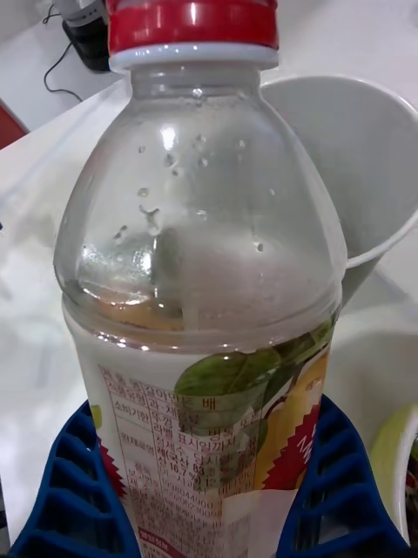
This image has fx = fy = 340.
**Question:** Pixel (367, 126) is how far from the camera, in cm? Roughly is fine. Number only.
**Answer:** 31

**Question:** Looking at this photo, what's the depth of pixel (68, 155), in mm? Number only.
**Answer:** 691

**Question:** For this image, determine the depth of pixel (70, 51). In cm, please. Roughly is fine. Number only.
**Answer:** 233

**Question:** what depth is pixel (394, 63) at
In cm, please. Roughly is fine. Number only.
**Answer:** 58

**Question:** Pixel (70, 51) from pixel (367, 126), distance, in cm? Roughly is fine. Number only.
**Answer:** 271

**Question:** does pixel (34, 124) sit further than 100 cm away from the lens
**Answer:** yes

